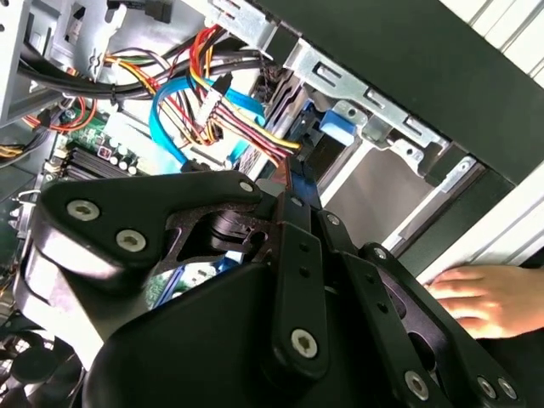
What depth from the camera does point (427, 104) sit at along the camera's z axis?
137 millimetres

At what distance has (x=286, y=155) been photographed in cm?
16.2

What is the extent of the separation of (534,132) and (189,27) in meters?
0.249

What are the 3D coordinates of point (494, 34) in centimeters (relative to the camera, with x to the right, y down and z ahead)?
(18.9, -14.2, 28.1)

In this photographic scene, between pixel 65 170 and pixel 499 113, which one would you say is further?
pixel 65 170

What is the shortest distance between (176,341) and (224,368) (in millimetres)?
10

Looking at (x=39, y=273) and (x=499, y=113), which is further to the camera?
(x=499, y=113)

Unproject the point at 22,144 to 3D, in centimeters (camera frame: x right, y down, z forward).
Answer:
(-21.3, -5.0, 28.6)

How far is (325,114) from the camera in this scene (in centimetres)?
15.7

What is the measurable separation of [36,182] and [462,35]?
37.3 cm

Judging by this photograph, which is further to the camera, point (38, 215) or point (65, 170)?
point (65, 170)

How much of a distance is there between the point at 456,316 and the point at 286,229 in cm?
37.6

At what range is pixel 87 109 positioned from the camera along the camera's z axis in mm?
294

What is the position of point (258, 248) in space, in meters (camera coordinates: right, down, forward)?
(-0.004, 0.016, 0.115)

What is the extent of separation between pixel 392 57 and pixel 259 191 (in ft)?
0.240

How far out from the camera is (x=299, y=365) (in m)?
0.060

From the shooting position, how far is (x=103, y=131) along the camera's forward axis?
30.1cm

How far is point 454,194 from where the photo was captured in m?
0.161

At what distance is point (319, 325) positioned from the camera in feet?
0.231

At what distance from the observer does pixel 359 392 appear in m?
0.068

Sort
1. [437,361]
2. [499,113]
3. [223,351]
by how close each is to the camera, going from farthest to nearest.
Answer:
[499,113] → [437,361] → [223,351]

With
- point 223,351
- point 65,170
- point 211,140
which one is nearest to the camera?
point 223,351
